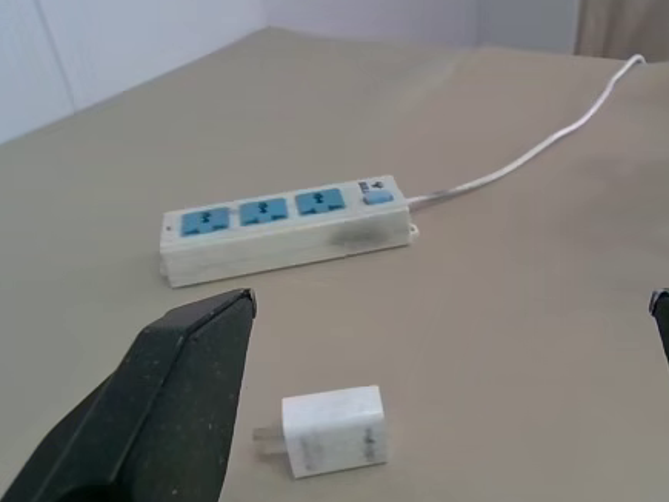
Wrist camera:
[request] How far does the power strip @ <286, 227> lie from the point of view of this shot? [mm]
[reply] ~402 mm
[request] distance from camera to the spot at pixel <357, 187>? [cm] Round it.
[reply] ~44 cm
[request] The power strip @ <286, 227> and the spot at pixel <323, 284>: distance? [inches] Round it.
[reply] ~2 in
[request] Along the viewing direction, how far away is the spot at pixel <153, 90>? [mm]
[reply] ~771 mm
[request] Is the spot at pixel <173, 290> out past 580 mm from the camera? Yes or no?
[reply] no
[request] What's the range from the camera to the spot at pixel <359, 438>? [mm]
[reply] ~261 mm
